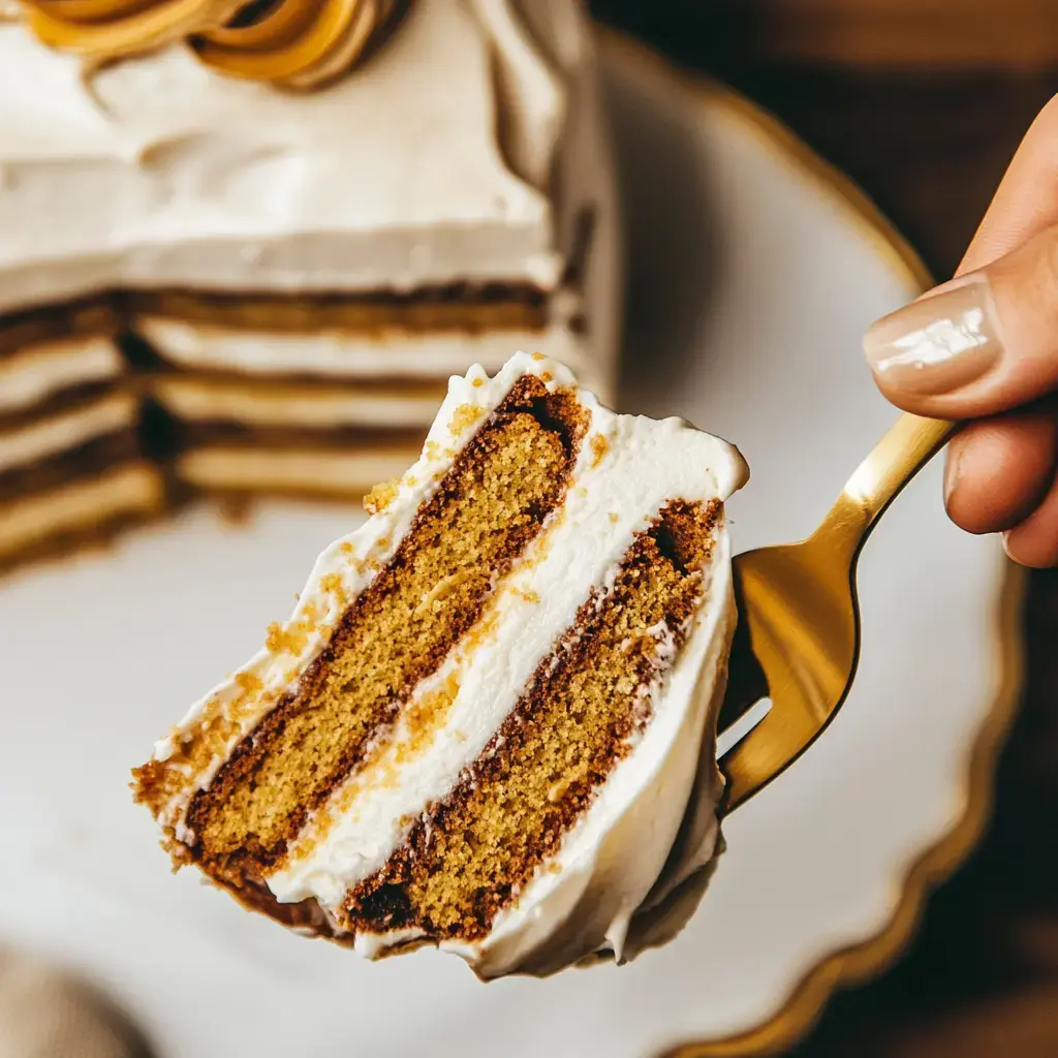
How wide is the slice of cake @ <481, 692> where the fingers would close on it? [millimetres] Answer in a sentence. The real-world width of the slice of cake @ <481, 692> is close to 51 millimetres.
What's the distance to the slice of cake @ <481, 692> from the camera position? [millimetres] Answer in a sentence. The depth of the slice of cake @ <481, 692> is 180 millimetres.
